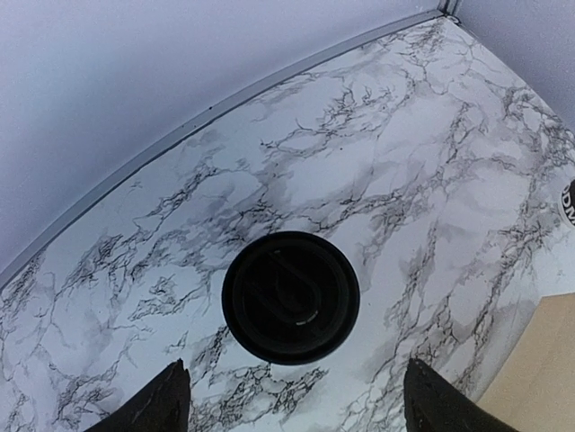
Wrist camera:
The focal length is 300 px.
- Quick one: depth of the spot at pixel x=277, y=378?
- 272 mm
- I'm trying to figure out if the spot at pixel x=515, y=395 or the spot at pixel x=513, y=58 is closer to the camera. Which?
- the spot at pixel x=515, y=395
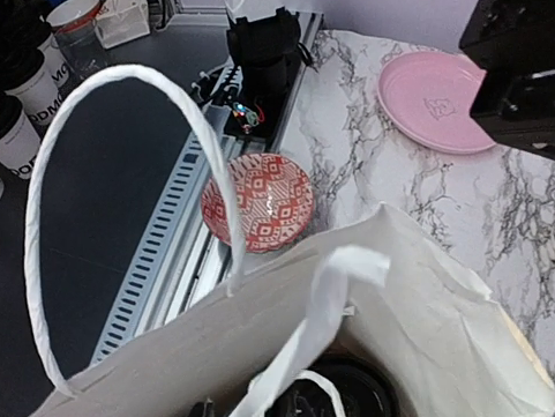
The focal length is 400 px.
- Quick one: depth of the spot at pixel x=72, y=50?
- 614 mm
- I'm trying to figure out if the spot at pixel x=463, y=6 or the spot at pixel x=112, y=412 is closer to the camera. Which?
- the spot at pixel x=112, y=412
